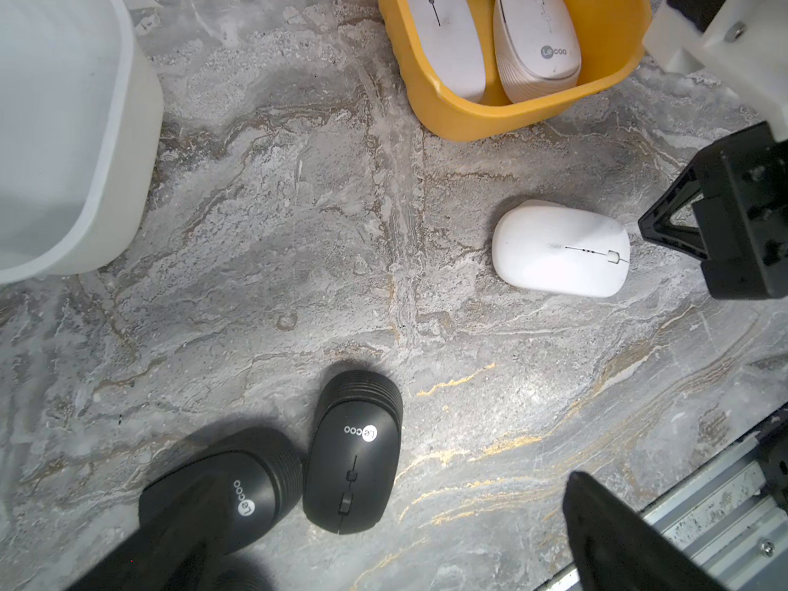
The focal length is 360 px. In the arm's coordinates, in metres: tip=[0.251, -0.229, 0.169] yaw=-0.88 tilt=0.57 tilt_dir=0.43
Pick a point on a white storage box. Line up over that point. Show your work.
White storage box: pixel (31, 104)
Where the gripper would land: (365, 402)
Gap right in the picture ≈ -0.211 m
Gap up in the picture ≈ 0.176 m
Picture right, in the arm's axes = (cos(yaw), sin(yaw)) = (cos(-0.88), sin(-0.88)) = (0.637, -0.771)
Picture up, in the arm's axes = (-sin(yaw), cos(yaw)) = (0.771, 0.637)
Move = gap right × picture right + gap up × picture up = -0.211 × (0.637, -0.771) + 0.176 × (0.771, 0.637) = (0.001, 0.275) m
Target = tip + move = (0.251, -0.229) + (0.001, 0.275) = (0.252, 0.046) m
Length of the move = √(0.001² + 0.275²) = 0.275 m
Lined up before moving (within 0.02 m)? 0.275 ≥ 0.02, so no
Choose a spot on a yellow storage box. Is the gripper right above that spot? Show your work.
Yellow storage box: pixel (609, 13)
Where the gripper would land: (365, 402)
Gap right in the picture ≈ 0.165 m
Gap up in the picture ≈ 0.244 m
Picture right, in the arm's axes = (cos(yaw), sin(yaw)) = (cos(-0.88), sin(-0.88)) = (0.637, -0.771)
Picture up, in the arm's axes = (-sin(yaw), cos(yaw)) = (0.771, 0.637)
Move = gap right × picture right + gap up × picture up = 0.165 × (0.637, -0.771) + 0.244 × (0.771, 0.637) = (0.293, 0.028) m
Target = tip + move = (0.251, -0.229) + (0.293, 0.028) = (0.544, -0.201) m
Length of the move = √(0.293² + 0.028²) = 0.294 m
Lined up (within 0.02 m)? 0.294 ≥ 0.02, so no
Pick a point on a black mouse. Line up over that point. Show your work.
Black mouse: pixel (357, 436)
Where the gripper would land: (365, 402)
Gap right in the picture ≈ -0.004 m
Gap up in the picture ≈ -0.019 m
Picture right, in the arm's axes = (cos(yaw), sin(yaw)) = (cos(-0.88), sin(-0.88)) = (0.637, -0.771)
Picture up, in the arm's axes = (-sin(yaw), cos(yaw)) = (0.771, 0.637)
Move = gap right × picture right + gap up × picture up = -0.004 × (0.637, -0.771) + (-0.019) × (0.771, 0.637) = (-0.017, -0.009) m
Target = tip + move = (0.251, -0.229) + (-0.017, -0.009) = (0.234, -0.238) m
Length of the move = √((-0.017)² + (-0.009)²) = 0.019 m
Lined up before moving (within 0.02 m)? 0.019 < 0.02, so yes
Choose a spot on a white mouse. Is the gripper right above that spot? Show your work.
White mouse: pixel (559, 248)
Where the gripper would land: (365, 402)
Gap right in the picture ≈ 0.139 m
Gap up in the picture ≈ 0.096 m
Picture right, in the arm's axes = (cos(yaw), sin(yaw)) = (cos(-0.88), sin(-0.88)) = (0.637, -0.771)
Picture up, in the arm's axes = (-sin(yaw), cos(yaw)) = (0.771, 0.637)
Move = gap right × picture right + gap up × picture up = 0.139 × (0.637, -0.771) + 0.096 × (0.771, 0.637) = (0.163, -0.046) m
Target = tip + move = (0.251, -0.229) + (0.163, -0.046) = (0.414, -0.275) m
Length of the move = √(0.163² + (-0.046)²) = 0.169 m
Lined up (within 0.02 m)? 0.169 ≥ 0.02, so no
